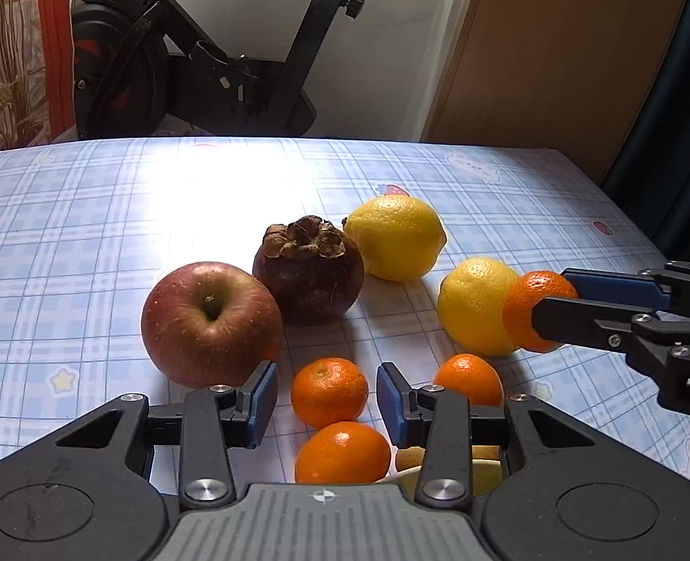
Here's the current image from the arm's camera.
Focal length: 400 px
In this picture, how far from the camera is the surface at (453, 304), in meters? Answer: 0.231
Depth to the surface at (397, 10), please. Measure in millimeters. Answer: 964
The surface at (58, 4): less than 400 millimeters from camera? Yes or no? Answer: no
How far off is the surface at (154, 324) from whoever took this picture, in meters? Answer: 0.158
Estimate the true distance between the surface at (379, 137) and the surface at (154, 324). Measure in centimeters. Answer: 123.3
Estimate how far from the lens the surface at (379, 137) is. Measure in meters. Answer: 1.272
